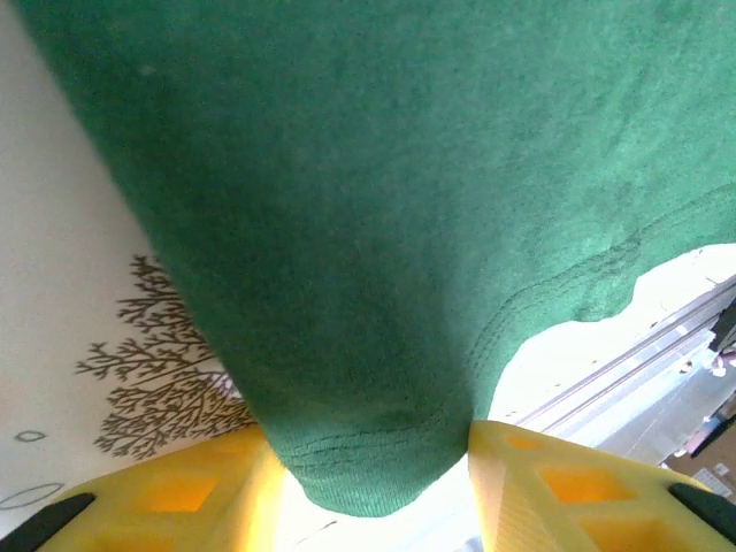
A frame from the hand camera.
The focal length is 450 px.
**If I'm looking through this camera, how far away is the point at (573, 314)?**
0.129 m

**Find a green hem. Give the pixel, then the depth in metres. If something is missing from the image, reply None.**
(380, 230), 0.072 m

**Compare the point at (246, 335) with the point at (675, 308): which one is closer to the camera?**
The point at (246, 335)

